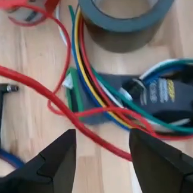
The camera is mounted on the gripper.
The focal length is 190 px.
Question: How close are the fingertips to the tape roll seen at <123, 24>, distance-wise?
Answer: I'd put it at 137 millimetres.

